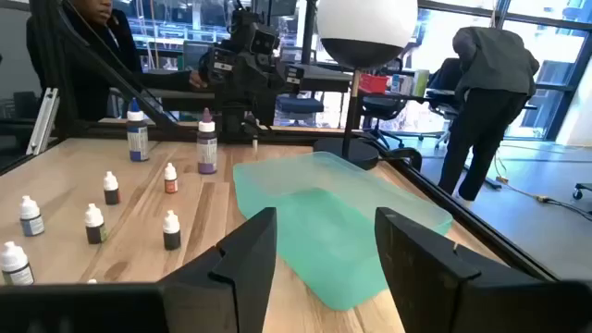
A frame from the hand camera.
The white cap at (x=15, y=260) is out of line with the gripper, and to fix that it must be moved in the image to the right.
Horizontal side of the fingertips where the bottle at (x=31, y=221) appears: left
best vertical move in the frame to get closer to the bottle: down
